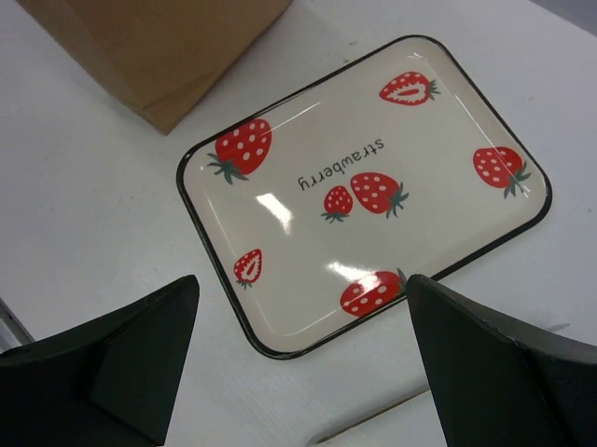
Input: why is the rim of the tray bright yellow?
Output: it isn't, the rim is black
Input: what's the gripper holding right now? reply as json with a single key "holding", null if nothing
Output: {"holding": null}
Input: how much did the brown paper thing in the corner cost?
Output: can't tell from a photo
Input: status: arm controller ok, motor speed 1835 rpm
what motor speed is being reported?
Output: 1835 rpm
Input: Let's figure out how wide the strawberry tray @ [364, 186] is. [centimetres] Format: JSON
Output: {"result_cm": 25.3}
